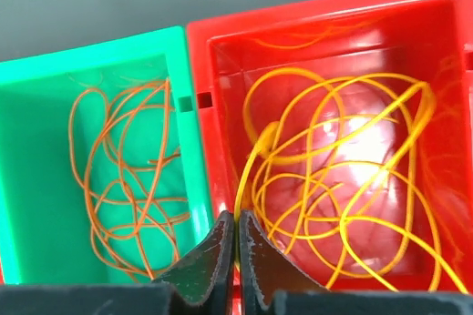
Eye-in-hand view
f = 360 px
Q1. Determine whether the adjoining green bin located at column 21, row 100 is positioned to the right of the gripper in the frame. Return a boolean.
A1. False

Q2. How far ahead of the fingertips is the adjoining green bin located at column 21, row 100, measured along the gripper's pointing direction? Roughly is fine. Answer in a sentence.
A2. Ignoring sideways offset, the adjoining green bin located at column 21, row 100 is ahead of the fingertips along the tool axis by 7 centimetres.

